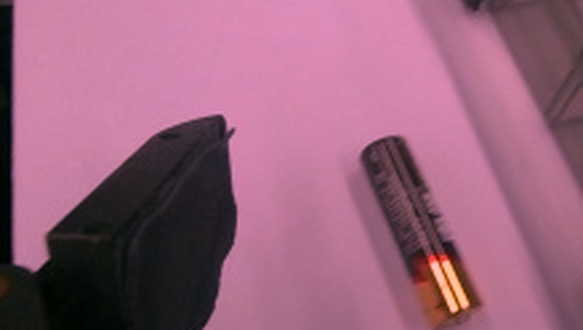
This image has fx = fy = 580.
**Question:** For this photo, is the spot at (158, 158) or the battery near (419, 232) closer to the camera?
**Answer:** The spot at (158, 158)

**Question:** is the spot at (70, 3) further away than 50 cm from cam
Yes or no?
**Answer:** No

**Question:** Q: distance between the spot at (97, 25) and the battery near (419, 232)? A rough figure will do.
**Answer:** 12 cm

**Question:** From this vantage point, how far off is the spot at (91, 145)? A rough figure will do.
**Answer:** 17 cm

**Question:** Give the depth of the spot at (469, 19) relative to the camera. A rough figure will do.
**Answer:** 19 cm

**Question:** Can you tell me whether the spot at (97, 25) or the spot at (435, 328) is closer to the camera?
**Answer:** The spot at (435, 328)

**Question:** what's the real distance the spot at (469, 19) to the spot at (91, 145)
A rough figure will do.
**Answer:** 12 cm

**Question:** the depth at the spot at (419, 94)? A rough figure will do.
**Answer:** 18 cm

